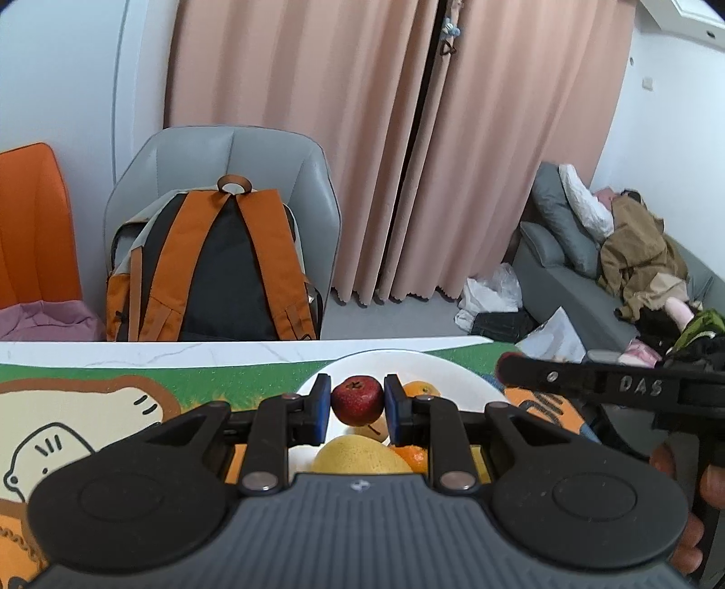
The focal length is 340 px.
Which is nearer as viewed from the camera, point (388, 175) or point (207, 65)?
point (207, 65)

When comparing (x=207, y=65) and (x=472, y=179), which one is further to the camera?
(x=472, y=179)

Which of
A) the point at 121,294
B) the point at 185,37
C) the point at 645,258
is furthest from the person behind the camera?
the point at 645,258

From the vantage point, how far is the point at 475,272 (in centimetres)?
189.0

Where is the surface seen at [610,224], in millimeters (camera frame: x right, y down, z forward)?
(1419, -440, 1470)

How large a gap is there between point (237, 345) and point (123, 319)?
28.2 cm

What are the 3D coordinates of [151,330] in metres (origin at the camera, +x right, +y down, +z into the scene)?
(-0.304, 0.042, 0.427)

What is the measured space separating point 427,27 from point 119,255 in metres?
1.29

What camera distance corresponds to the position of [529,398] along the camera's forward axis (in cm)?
33.3

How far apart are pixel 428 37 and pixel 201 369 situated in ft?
4.49

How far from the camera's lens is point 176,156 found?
54.3 centimetres

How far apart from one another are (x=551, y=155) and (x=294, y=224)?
70.69 inches

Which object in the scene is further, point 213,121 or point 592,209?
point 592,209

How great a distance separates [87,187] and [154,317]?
0.52 metres

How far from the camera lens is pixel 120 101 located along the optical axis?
1.760ft

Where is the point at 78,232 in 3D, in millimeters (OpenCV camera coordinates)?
(-722, -181, 634)

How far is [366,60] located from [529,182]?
1123mm

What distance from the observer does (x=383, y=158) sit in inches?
51.34

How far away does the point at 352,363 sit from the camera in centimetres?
27.9

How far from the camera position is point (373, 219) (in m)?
1.46

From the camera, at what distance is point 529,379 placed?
0.533 ft

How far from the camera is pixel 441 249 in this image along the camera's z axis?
1.67m

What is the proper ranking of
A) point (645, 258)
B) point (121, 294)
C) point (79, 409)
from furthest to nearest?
point (645, 258) > point (121, 294) > point (79, 409)
